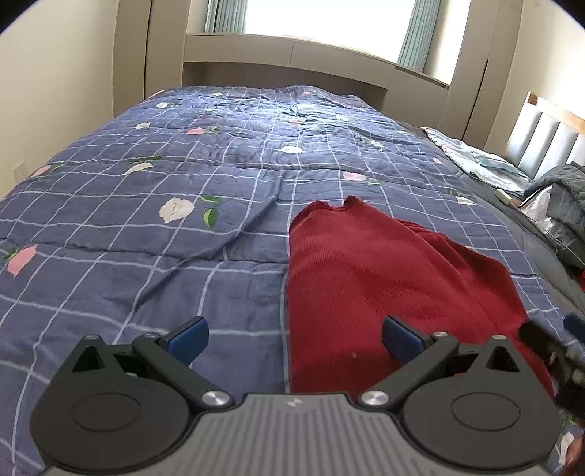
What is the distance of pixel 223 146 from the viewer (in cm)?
47.4

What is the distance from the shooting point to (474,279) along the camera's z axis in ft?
0.76

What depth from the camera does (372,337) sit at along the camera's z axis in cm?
14.0

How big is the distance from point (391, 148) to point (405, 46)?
1.85 metres

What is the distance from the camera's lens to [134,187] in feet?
1.06

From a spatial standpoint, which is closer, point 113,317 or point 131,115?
point 113,317

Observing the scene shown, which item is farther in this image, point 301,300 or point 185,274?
point 185,274

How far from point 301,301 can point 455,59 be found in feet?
7.14

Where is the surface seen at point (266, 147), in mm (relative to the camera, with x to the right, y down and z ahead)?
(-58, -207, 500)

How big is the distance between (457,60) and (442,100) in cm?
35.5

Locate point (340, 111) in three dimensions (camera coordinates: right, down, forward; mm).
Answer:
(160, -505, 866)

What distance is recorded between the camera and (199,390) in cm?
6.3

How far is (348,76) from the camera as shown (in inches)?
57.57

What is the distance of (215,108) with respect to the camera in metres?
0.73

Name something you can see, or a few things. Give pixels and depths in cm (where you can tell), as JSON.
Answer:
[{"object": "silvery bag", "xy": [546, 220]}, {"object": "blue checked floral quilt", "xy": [183, 205], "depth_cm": 30.3}, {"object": "dark red knit garment", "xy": [384, 278], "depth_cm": 18.6}, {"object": "low headboard ledge", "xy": [284, 52], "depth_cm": 134.8}]

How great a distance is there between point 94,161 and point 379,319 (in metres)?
0.51

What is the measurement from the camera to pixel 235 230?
0.940 ft

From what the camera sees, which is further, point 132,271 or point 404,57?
point 404,57
